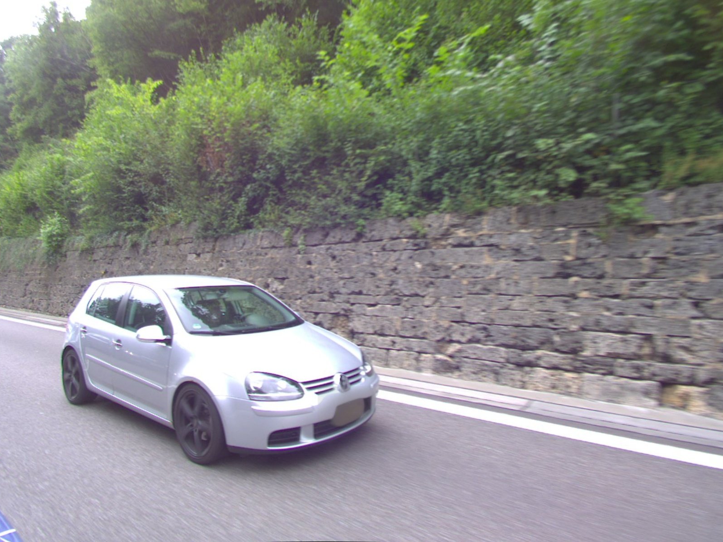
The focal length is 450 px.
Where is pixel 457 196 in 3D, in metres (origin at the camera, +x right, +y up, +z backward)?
(1.40, 1.06, -6.76)

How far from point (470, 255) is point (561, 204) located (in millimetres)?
1260

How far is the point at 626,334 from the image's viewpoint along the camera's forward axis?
16.3ft

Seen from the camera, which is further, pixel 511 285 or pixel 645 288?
pixel 511 285

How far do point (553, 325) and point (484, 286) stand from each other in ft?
3.22

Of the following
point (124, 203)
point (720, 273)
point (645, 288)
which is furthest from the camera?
point (124, 203)

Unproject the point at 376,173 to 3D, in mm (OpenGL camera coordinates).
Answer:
(238, 1592, -7585)

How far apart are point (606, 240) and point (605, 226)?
0.19 metres

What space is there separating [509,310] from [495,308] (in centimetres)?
18

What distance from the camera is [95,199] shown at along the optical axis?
15477 mm

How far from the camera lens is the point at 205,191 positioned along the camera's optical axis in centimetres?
1050

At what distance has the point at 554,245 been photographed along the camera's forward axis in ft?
18.7

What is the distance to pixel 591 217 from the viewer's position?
18.0 feet

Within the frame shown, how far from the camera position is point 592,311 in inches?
207

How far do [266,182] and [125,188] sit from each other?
5.00 metres

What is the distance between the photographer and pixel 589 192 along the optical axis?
6.18 meters

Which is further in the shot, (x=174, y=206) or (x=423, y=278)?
(x=174, y=206)

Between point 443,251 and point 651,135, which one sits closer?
point 651,135

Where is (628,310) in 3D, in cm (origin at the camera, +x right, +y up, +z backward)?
(283, -41, -504)

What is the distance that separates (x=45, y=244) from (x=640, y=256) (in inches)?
791

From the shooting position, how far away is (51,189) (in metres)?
17.2

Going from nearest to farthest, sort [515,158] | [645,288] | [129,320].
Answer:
[645,288] → [129,320] → [515,158]

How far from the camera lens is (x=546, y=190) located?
571cm
